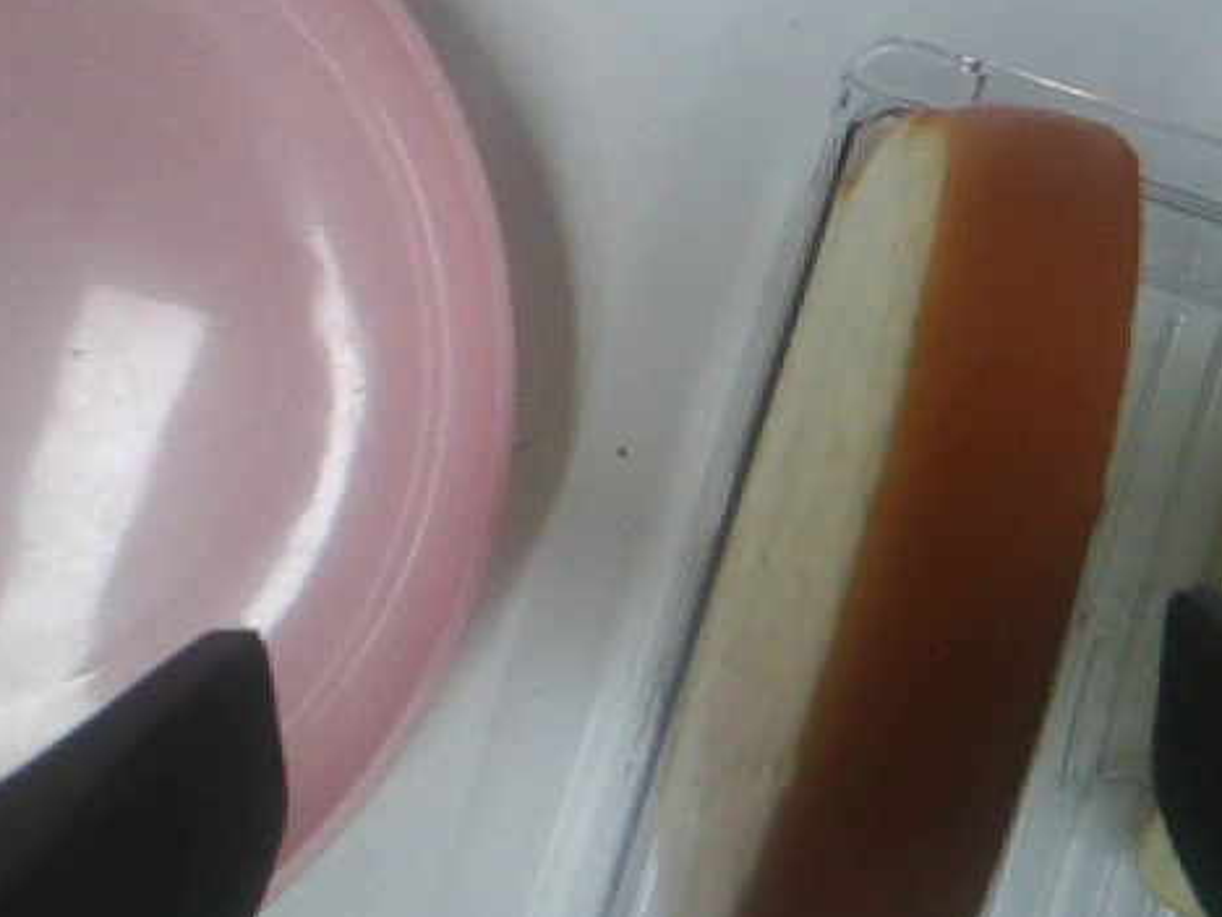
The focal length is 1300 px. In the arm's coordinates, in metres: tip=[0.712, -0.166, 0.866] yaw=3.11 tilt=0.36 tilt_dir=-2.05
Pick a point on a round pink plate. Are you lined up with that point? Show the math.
Round pink plate: at (191, 351)
Where the gripper would land: (580, 512)
Gap right in the picture: about -0.064 m
Gap up in the picture: about 0.029 m
Picture right, in the arm's axes = (cos(yaw), sin(yaw)) = (cos(3.11), sin(3.11)) = (-1.000, 0.032)
Picture up, in the arm's axes = (-sin(yaw), cos(yaw)) = (-0.032, -1.000)
Move = gap right * picture right + gap up * picture up = -0.064 * (-1.000, 0.032) + 0.029 * (-0.032, -1.000) = (0.063, -0.031) m
Target = tip + move = (0.712, -0.166) + (0.063, -0.031) = (0.775, -0.197) m
Length of the move = sqrt(0.063^2 + (-0.031)^2) = 0.070 m
Lined up (within 0.02 m)? 0.070 >= 0.02, so no
